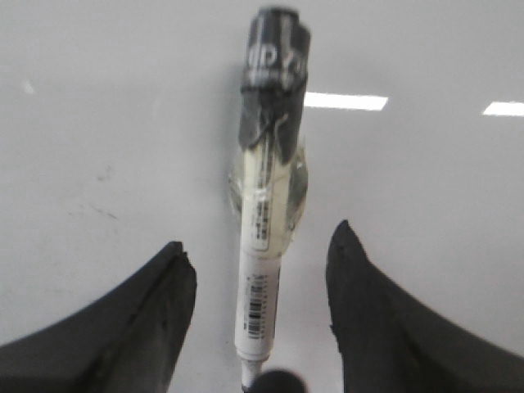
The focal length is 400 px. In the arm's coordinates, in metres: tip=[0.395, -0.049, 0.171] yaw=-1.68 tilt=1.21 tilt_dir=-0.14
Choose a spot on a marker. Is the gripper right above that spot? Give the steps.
Marker: pixel (272, 176)
Going straight down, the gripper lands at: (247, 358)
Gap right in the picture ~ 0.001 m
Gap up in the picture ~ 0.032 m
Picture right, in the arm's axes = (cos(yaw), sin(yaw)) = (cos(-1.68), sin(-1.68)) = (-0.109, -0.994)
Picture up, in the arm's axes = (-sin(yaw), cos(yaw)) = (0.994, -0.109)
Move = gap right * picture right + gap up * picture up = 0.001 * (-0.109, -0.994) + 0.032 * (0.994, -0.109) = (0.032, -0.004) m
New position = tip + move = (0.395, -0.049) + (0.032, -0.004) = (0.427, -0.053) m
Length of the move = sqrt(0.032**2 + (-0.004)**2) = 0.032 m
Lined up (within 0.02 m)? 0.032 >= 0.02, so no
